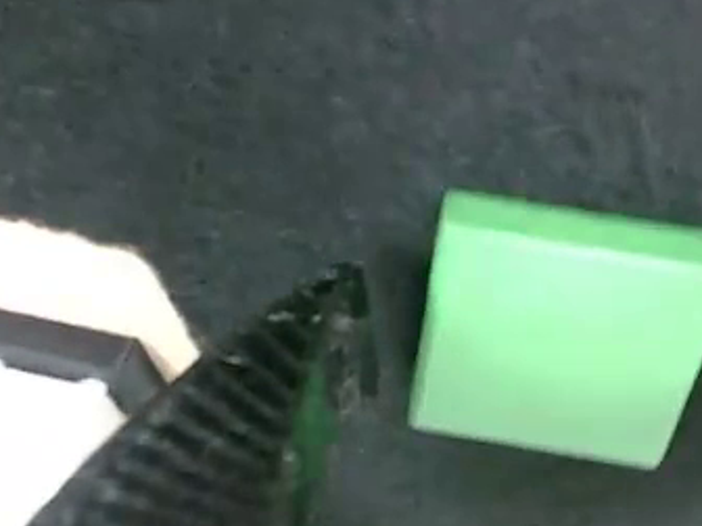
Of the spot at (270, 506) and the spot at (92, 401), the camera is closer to the spot at (270, 506).
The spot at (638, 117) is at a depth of 0.11 m.
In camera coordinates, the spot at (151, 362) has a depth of 0.15 m.
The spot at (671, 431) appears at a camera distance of 0.12 m.
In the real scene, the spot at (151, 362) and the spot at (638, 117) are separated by 0.08 m, point to point.
